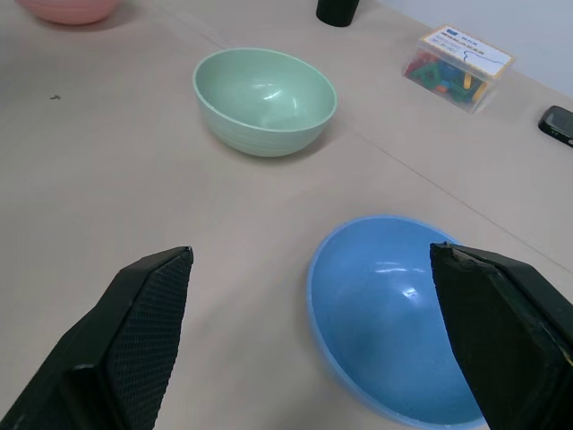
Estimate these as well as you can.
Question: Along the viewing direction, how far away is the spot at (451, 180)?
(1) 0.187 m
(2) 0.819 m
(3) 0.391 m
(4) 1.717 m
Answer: (3)

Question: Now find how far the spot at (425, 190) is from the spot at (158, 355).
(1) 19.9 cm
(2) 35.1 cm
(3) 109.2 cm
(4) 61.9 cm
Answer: (2)

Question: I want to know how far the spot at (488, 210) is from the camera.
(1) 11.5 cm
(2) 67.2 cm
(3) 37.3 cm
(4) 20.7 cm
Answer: (3)

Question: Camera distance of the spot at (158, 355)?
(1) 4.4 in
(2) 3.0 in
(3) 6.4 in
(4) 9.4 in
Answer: (2)

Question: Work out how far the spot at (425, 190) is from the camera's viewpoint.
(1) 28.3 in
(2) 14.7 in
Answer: (2)

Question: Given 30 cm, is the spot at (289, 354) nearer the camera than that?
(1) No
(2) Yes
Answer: (2)

